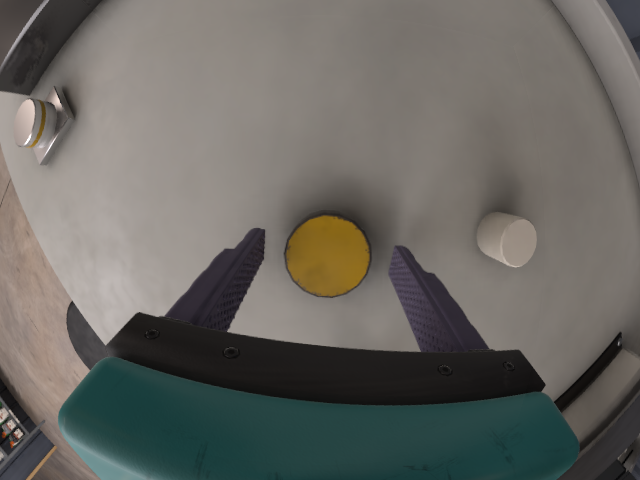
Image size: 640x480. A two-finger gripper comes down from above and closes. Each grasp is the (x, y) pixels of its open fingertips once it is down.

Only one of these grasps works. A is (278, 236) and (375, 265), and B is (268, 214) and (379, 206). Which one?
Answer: A

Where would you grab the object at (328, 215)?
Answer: [[273, 254], [381, 246]]

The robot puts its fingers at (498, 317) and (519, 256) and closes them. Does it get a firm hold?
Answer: No

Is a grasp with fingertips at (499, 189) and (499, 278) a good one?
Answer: Yes

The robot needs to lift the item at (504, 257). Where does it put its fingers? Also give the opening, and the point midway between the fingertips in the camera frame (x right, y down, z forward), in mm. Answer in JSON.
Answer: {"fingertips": [[488, 268], [508, 202]], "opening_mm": 61, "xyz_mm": [155, -4, 214]}

